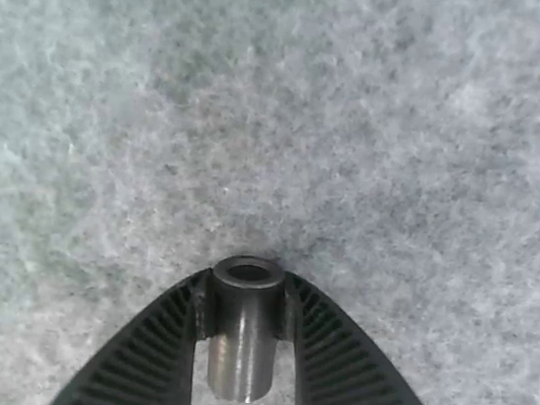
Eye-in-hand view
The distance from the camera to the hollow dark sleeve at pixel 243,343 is 11.2 centimetres.
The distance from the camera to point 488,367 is 12.8 centimetres.
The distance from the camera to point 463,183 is 11.3 centimetres.
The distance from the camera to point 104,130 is 11.5 centimetres.
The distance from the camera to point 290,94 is 11.0 centimetres.
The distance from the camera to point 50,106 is 11.5 centimetres.
